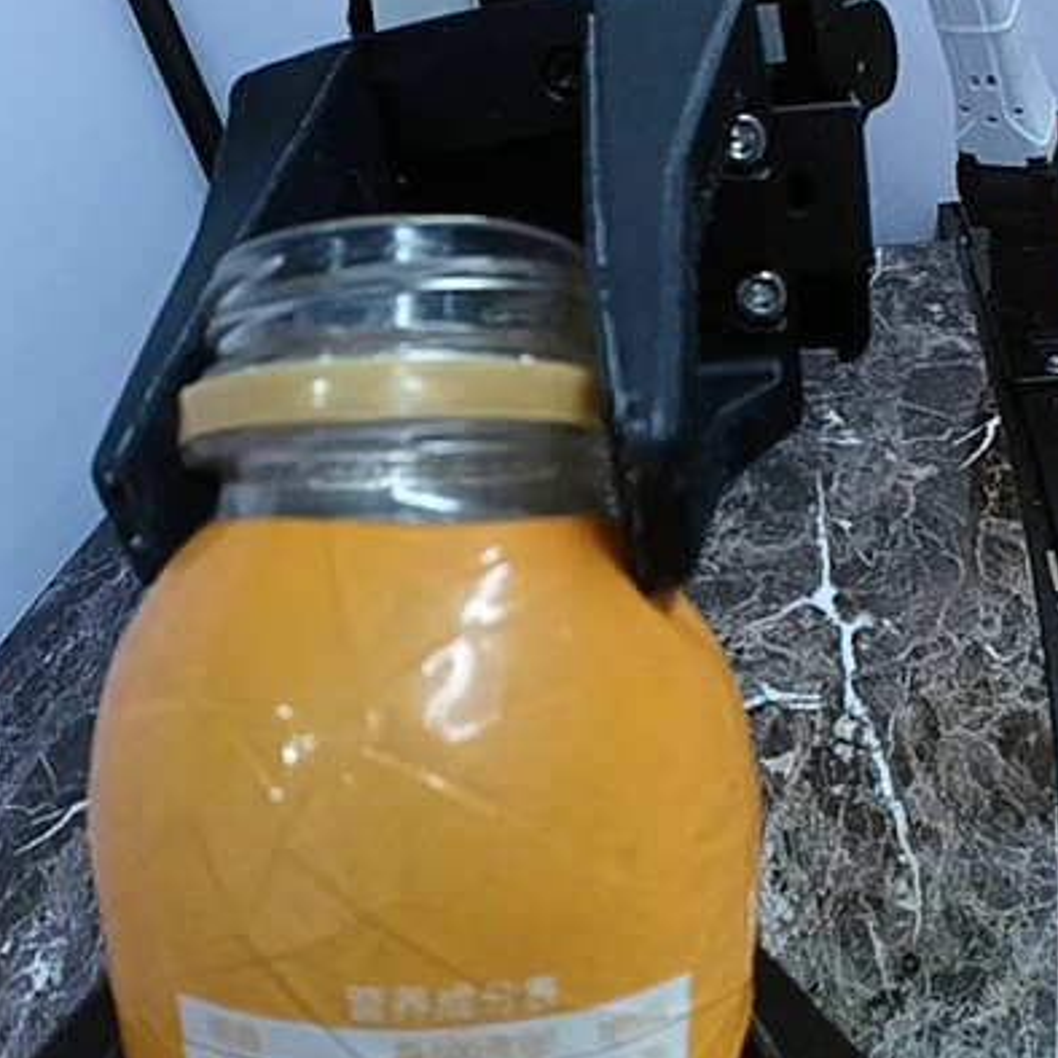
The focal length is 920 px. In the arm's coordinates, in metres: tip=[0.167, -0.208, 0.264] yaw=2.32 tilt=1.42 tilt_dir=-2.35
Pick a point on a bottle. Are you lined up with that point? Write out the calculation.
Bottle: pixel (428, 790)
Where the gripper would land if lowered straight down: (443, 952)
Offset right in the picture ≈ 0.015 m
Offset up in the picture ≈ -0.015 m (measured in the arm's xy plane; from this camera angle, the point appears above the landing spot)
Picture right, in the arm's axes = (cos(yaw), sin(yaw)) = (cos(2.32), sin(2.32)) = (-0.681, 0.732)
Picture up, in the arm's axes = (-sin(yaw), cos(yaw)) = (-0.732, -0.681)
Move = offset right × picture right + offset up × picture up = 0.015 × (-0.681, 0.732) + (-0.015) × (-0.732, -0.681) = (0.001, 0.021) m
Goal = tip + move = (0.167, -0.208) + (0.001, 0.021) = (0.168, -0.187) m
Length of the move = √(0.001² + 0.021²) = 0.021 m
Lined up (within 0.02 m)? 0.021 ≥ 0.02, so no
